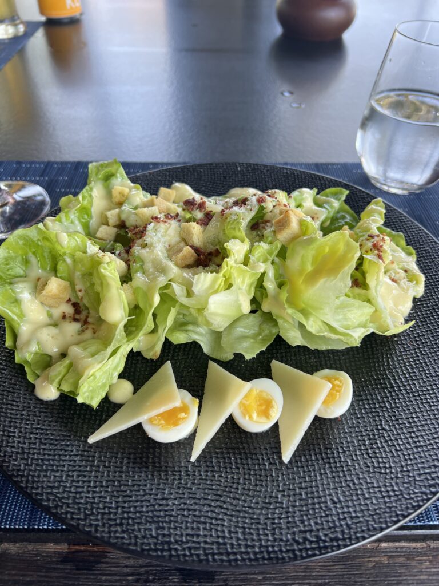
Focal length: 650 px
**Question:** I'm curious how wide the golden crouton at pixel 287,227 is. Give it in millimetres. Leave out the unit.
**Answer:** 18

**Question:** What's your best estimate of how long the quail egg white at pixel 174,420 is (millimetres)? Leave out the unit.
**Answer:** 35

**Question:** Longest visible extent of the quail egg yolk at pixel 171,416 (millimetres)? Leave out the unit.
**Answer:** 23

